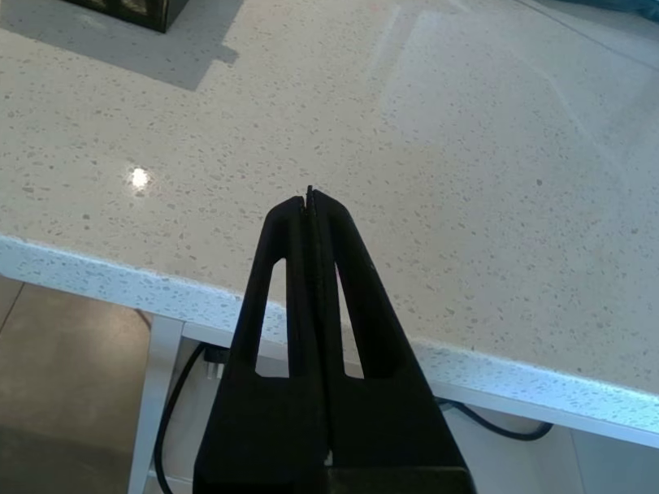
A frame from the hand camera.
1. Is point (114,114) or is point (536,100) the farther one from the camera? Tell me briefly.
Looks like point (536,100).
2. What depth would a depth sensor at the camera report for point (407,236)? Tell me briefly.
The depth is 316 millimeters.
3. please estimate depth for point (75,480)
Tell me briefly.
It's 911 millimeters away.
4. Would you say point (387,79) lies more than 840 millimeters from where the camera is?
no
